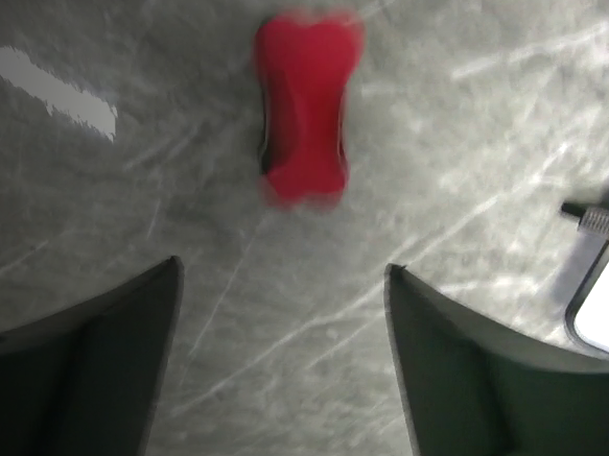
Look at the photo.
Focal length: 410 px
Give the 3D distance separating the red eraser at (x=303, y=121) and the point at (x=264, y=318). My estimate is 120 millimeters.
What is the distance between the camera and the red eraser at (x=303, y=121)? Its depth is about 156 millimeters.
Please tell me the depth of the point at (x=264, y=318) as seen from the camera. The camera is 229 millimeters from the point at (x=264, y=318).
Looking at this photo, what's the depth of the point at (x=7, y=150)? Depth: 156 millimeters.
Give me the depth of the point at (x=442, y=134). The camera is 199 millimeters from the point at (x=442, y=134).
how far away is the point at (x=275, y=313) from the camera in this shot Looks like 229 millimeters.
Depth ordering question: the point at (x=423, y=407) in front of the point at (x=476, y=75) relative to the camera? Yes
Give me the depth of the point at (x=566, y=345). 318 millimeters or so.
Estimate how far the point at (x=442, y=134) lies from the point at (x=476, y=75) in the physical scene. Somewhere around 30 millimeters.
